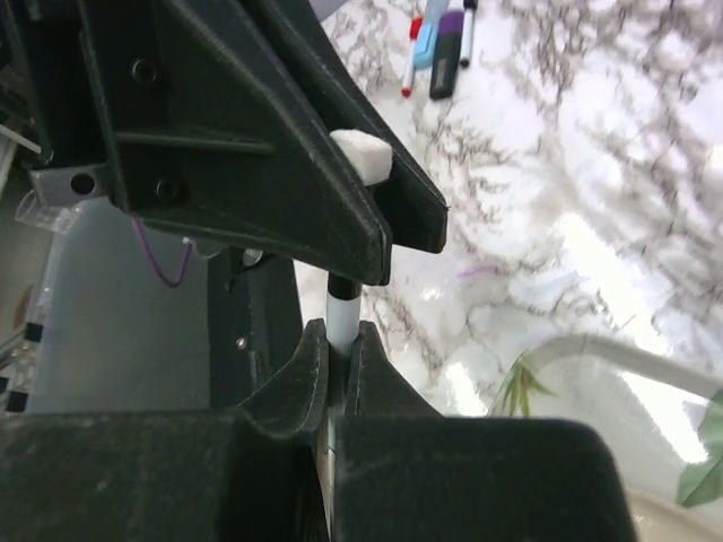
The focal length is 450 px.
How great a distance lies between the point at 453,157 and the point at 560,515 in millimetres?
397

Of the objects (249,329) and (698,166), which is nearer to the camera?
(698,166)

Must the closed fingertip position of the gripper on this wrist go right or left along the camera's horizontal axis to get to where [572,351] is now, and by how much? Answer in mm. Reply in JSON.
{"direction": "right", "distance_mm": 137}

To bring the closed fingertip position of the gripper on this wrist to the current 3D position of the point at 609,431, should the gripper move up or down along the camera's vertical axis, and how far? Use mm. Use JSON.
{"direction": "down", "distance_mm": 72}

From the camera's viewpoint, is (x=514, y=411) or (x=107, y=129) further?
(x=514, y=411)

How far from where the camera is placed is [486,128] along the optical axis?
0.394 metres

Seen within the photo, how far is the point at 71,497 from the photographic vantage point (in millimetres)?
30

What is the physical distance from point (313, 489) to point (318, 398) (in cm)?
2.7

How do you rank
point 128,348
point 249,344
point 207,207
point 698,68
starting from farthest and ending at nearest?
point 128,348 → point 249,344 → point 698,68 → point 207,207

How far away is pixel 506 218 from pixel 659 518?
21.3 cm

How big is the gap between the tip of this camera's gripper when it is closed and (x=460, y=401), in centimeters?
19.2

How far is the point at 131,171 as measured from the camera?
11.5 cm

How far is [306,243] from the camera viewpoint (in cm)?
10.0

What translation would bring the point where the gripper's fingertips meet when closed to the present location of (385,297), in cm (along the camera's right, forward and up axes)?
(2.4, 23.1, -0.1)

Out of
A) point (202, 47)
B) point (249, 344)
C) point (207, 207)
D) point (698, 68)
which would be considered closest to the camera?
point (202, 47)

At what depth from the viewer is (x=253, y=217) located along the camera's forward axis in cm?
10.7

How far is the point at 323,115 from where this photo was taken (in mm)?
113

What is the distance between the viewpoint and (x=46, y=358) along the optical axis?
0.672 meters

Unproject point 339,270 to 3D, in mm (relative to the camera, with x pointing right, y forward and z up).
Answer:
(-5, 97, 1)

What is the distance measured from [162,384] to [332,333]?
0.449 m

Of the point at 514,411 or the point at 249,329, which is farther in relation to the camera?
the point at 249,329

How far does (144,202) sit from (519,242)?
0.913 feet

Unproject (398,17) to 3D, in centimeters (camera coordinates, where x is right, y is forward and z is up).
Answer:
(4.1, 53.2, 30.9)

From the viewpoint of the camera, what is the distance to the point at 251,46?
9.7cm

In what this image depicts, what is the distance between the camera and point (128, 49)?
0.104 metres

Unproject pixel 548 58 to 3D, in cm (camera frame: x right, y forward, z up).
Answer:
(16.2, 38.8, 19.0)

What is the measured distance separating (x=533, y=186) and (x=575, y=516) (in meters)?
0.349
